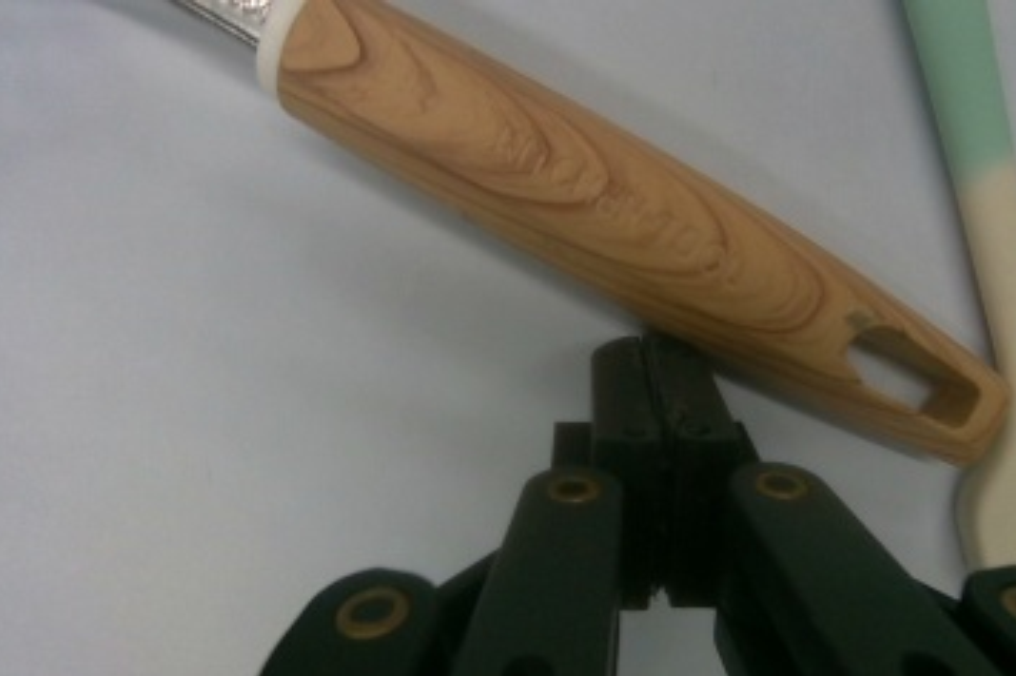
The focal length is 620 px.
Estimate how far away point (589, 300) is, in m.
0.118
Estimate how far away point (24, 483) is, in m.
0.137
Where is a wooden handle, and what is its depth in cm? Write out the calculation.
Position in the image: (503, 149)
Edge pixels: (599, 287), (672, 160)
Size in pixels = √((672 - 599)² + (287 - 160)²) = 146 px
Real size ≈ 2.6 cm
Distance from the camera = focal length × real size / size in pixels = 620 × 2.6 / 146 = 11.0 cm
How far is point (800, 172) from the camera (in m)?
0.119
